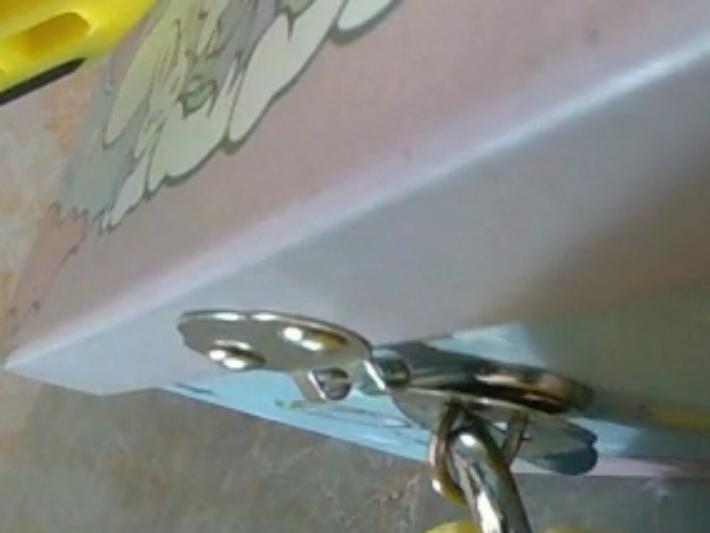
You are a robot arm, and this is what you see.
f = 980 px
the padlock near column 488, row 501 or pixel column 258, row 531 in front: The padlock near column 488, row 501.
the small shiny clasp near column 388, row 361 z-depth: 3 inches.
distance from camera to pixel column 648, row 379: 3 inches.
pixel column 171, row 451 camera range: 13 inches.
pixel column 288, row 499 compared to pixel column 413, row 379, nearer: Pixel column 413, row 379.
